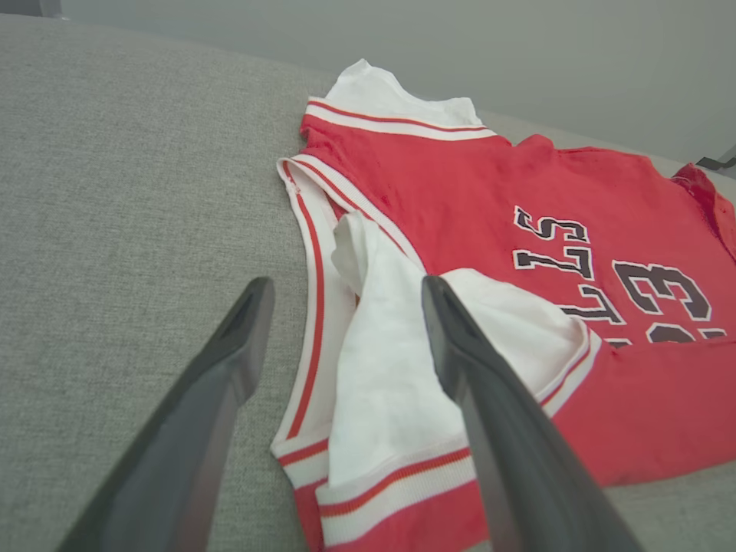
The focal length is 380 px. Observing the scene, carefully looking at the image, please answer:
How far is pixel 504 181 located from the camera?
27.8 cm

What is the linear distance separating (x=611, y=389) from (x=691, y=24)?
651mm

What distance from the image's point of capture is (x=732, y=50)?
0.585m

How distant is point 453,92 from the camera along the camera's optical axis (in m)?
0.605

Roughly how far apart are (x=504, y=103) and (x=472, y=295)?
1.835 ft

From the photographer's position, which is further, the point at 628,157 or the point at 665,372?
the point at 628,157

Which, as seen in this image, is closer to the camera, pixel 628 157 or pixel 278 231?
pixel 278 231

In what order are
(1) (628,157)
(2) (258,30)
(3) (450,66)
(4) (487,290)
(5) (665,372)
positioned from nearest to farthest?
(4) (487,290) → (5) (665,372) → (1) (628,157) → (2) (258,30) → (3) (450,66)

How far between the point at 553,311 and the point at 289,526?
15.3 centimetres

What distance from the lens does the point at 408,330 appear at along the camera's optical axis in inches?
6.19

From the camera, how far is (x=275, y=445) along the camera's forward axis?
0.463 feet

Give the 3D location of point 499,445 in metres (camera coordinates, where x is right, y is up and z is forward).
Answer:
(0.022, -0.028, 0.066)

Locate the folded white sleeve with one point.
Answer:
(393,383)

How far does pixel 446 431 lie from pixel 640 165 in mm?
343

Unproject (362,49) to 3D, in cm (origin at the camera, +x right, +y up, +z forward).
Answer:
(-0.8, 33.5, 53.7)

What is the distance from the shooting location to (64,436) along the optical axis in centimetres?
12.0

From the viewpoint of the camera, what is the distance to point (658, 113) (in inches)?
26.47

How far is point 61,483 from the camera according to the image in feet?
0.375
